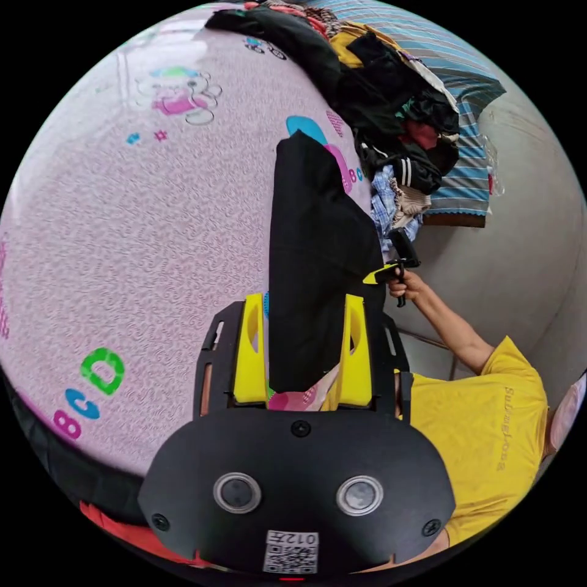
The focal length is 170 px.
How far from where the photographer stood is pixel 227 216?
0.571 ft

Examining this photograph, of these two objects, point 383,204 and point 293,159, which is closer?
point 293,159

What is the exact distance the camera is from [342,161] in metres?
0.382

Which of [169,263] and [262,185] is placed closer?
[169,263]

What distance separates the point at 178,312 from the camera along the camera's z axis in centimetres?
15.3

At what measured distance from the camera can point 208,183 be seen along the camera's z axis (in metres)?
0.148

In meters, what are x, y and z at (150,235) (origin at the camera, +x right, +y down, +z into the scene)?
(-0.135, -0.059, 0.119)

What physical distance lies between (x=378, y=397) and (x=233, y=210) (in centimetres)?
21.5

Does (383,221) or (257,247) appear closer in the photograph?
(257,247)

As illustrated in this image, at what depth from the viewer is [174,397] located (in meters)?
0.154

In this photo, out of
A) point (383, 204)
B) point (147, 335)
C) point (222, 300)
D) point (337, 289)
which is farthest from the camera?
point (383, 204)

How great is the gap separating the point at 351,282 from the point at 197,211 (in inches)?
12.57

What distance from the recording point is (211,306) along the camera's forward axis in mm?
179

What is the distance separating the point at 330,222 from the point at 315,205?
0.046 meters

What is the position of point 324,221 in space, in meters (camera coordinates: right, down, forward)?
(0.052, -0.135, 0.280)

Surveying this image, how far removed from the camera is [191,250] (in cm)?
15.3

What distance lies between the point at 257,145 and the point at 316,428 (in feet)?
0.956

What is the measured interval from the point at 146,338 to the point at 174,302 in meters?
0.047

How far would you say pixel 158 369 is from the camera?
0.140 m

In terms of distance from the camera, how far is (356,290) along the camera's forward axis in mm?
388

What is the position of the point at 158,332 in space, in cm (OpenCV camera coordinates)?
(-13.8, 3.5, 13.9)

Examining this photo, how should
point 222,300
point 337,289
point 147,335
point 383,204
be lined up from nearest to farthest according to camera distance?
1. point 147,335
2. point 222,300
3. point 337,289
4. point 383,204

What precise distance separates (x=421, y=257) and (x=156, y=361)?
2388mm
